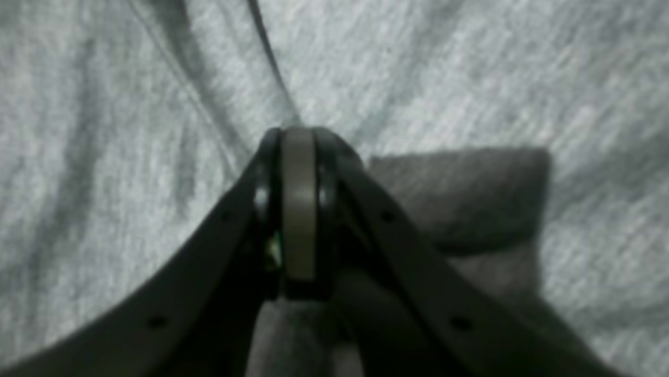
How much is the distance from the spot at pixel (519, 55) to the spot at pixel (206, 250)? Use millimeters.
about 86mm

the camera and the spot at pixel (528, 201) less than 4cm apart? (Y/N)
N

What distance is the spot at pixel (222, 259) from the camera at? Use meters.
about 0.070m

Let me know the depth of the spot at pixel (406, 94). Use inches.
about 4.3in

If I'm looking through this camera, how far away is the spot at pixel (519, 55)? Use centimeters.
about 10.2cm

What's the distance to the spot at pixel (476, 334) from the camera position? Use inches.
about 2.3in

